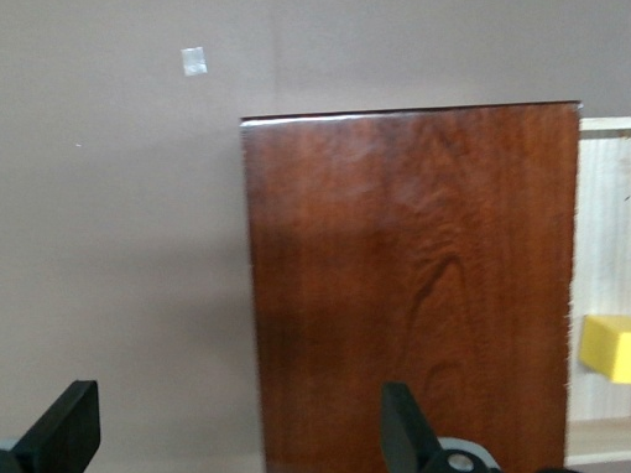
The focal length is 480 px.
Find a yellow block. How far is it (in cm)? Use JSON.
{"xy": [620, 346], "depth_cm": 44.0}
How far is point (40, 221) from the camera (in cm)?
57.2
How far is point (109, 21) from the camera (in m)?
0.540
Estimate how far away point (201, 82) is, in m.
0.553
